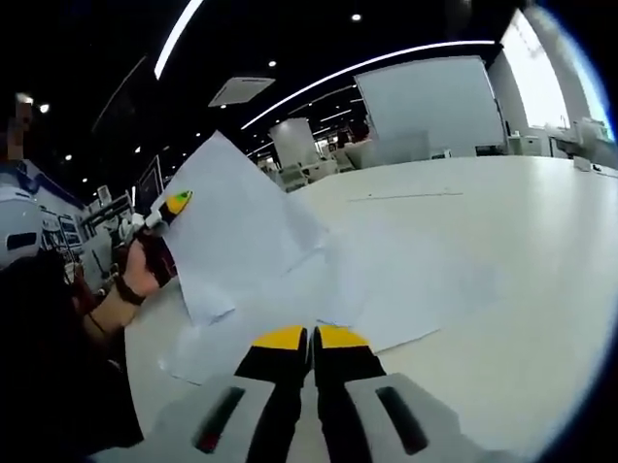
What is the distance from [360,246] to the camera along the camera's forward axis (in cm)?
28.0

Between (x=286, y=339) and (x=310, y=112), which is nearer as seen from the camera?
(x=286, y=339)

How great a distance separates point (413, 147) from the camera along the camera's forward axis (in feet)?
3.06

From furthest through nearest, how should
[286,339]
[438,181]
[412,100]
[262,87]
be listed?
[262,87]
[412,100]
[438,181]
[286,339]

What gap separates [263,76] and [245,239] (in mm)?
3540

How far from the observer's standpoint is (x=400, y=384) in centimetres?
5.3

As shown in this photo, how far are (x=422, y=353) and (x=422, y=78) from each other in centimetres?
137.9

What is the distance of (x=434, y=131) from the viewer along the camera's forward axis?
960 mm

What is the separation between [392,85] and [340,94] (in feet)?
15.28

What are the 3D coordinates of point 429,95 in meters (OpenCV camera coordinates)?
(0.716, -0.820, 0.864)

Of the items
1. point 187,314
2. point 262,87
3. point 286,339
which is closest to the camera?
point 286,339

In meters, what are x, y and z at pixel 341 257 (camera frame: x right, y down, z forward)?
(0.043, 0.035, 0.268)

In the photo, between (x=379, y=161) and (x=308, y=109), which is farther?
(x=308, y=109)

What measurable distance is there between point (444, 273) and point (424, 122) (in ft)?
3.96

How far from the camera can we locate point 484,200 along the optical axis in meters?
0.27

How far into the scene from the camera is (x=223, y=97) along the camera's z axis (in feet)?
8.93

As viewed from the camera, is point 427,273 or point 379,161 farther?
point 379,161

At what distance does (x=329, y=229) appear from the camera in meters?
0.38

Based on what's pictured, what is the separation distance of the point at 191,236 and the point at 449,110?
54.23 inches

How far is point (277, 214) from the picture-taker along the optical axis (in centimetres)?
29.7

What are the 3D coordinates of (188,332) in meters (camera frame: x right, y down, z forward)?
(-0.152, 0.126, 0.201)

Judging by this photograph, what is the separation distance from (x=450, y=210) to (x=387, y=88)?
111.3 cm

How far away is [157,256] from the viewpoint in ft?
0.96
